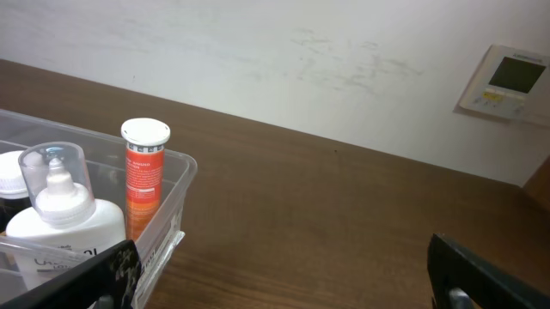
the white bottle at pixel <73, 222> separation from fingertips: 13.9 centimetres
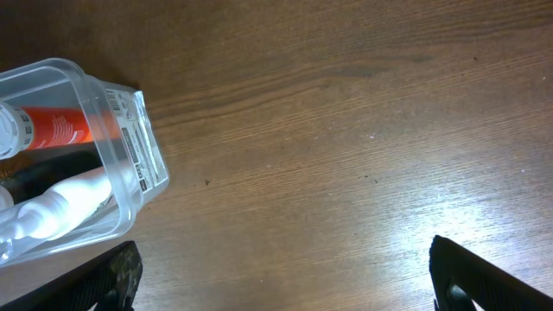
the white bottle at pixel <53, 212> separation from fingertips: 17.9 centimetres
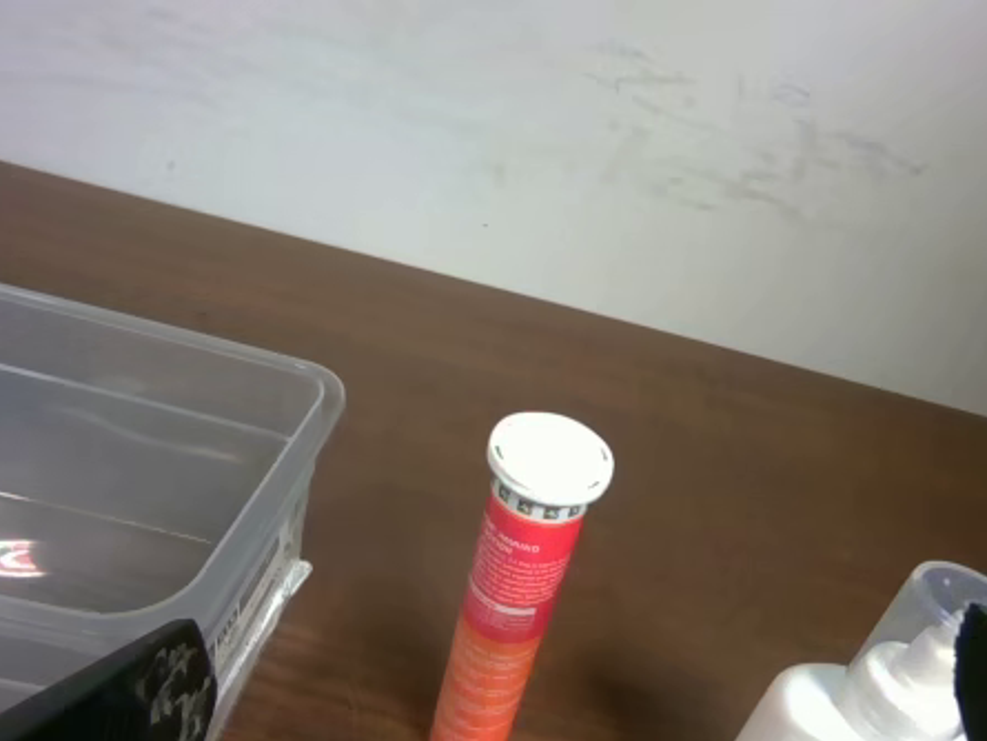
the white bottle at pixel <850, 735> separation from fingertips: 13.1 centimetres
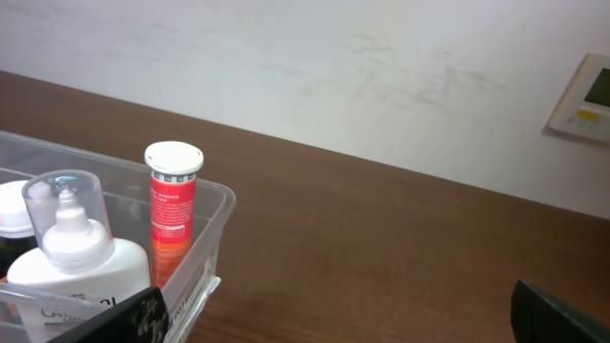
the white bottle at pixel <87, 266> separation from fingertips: 13.9 centimetres
